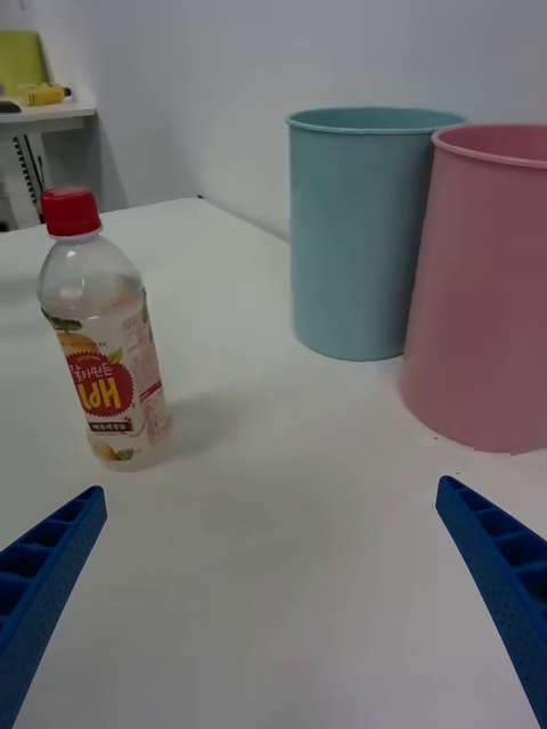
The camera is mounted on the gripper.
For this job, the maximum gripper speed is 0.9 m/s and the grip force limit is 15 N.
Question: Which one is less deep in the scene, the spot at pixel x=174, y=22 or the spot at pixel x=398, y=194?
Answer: spot at pixel x=398, y=194

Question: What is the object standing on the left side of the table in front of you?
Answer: A plastic drink bottle

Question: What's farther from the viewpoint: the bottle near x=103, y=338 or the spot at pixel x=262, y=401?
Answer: spot at pixel x=262, y=401

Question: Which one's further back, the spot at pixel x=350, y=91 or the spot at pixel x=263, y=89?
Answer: spot at pixel x=263, y=89

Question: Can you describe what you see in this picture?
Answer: Between my two blue gripper fingers I see a white table with a red-capped plastic bottle on the left and a light blue bin and a pink bin on the right.

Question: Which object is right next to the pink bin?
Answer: The light blue bin is right next to the pink bin.

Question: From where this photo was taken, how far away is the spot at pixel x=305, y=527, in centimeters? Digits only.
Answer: 31.4

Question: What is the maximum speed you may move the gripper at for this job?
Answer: The maximum gripper speed is 0.9 m/s.

